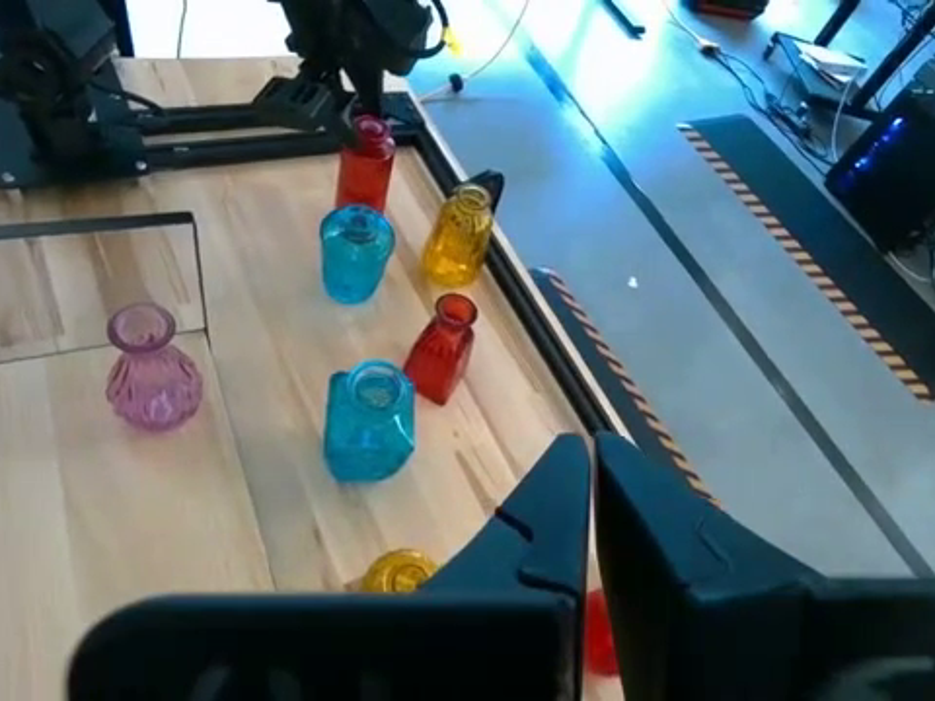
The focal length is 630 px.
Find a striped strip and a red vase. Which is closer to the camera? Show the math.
Striped strip: pixel (748, 197), depth ~ 259.8 cm
Red vase: pixel (437, 359), depth ~ 57.0 cm
Comparison: 57.0 < 259.8
Closer to the camera: red vase
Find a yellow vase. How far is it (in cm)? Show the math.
Position in the image: (454, 250)
Edge pixels: (441, 285), (482, 188)
Size in pixels = sqrt((482 - 441)**2 + (285 - 188)**2) = 105 px
Physical size ~ 11.6 cm
Distance = focal length * physical size / size in pixels = 630 * 11.6 / 105 = 69.6 cm
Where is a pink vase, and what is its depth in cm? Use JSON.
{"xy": [156, 378], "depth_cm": 41.7}
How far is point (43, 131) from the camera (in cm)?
56.6
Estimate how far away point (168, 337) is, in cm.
39.6
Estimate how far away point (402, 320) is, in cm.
65.2
